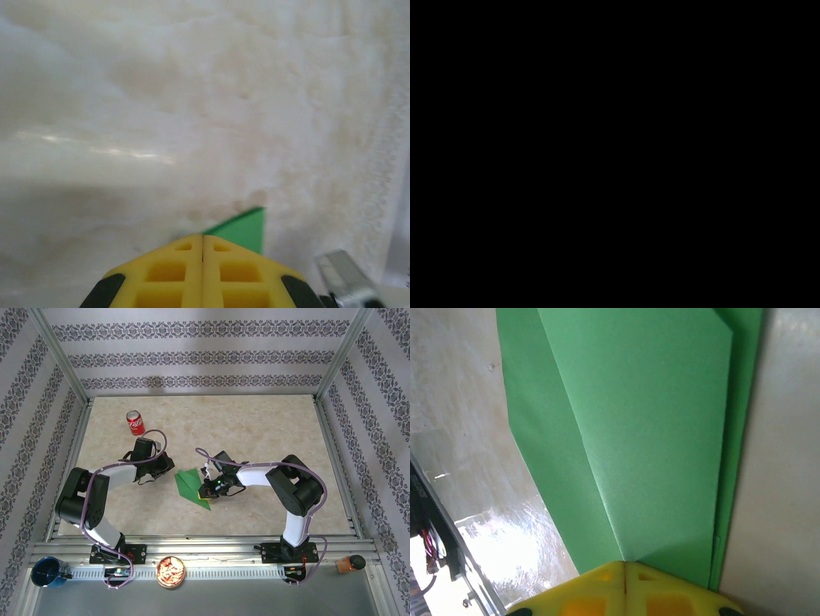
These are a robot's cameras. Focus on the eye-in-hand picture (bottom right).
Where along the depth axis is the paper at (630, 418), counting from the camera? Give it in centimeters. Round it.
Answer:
Roughly 7 cm
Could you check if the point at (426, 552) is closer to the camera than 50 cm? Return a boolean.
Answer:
True
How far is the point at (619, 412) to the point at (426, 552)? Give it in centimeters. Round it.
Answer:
Roughly 37 cm
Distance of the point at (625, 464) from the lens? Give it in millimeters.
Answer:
Roughly 80 mm
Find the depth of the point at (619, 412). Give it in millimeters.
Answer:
Roughly 75 mm
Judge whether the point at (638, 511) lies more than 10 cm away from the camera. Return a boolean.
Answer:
False
